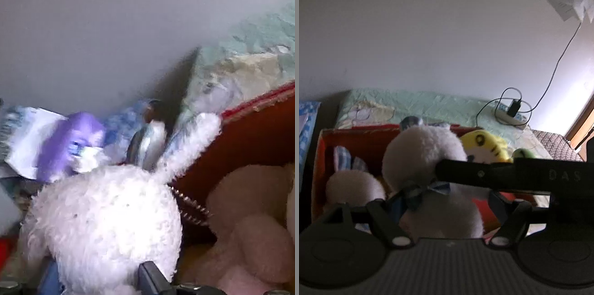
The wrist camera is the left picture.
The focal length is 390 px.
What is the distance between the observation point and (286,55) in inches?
17.93

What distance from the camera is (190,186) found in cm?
28.7

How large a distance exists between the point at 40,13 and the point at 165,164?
23.86 inches

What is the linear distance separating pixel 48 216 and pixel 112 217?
0.079 ft

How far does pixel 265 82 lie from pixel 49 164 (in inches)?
14.09

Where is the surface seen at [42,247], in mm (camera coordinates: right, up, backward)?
(-37, -35, -135)

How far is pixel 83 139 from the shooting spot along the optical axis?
657 mm

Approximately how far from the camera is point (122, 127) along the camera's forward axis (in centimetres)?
67.1

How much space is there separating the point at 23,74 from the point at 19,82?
0.028 metres

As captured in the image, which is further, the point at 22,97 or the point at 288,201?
the point at 22,97

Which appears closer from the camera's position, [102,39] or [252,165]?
[252,165]

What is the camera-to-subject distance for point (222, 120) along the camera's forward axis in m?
0.245

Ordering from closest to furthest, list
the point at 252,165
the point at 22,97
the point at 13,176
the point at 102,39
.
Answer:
the point at 252,165 → the point at 13,176 → the point at 102,39 → the point at 22,97

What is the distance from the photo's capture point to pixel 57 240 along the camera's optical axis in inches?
5.21

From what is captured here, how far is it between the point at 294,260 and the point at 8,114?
2.180ft

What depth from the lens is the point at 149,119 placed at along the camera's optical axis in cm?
65.9

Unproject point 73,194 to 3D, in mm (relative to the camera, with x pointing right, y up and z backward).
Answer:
(-27, -17, -143)

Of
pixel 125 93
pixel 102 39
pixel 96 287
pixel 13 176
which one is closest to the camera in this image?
pixel 96 287

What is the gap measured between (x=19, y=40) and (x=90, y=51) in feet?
0.495

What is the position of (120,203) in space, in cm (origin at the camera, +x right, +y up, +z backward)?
(-0.9, -2.0, -14.0)

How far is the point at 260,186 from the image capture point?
0.748ft

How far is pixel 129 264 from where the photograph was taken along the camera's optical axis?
0.430ft

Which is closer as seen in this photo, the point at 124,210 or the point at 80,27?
the point at 124,210
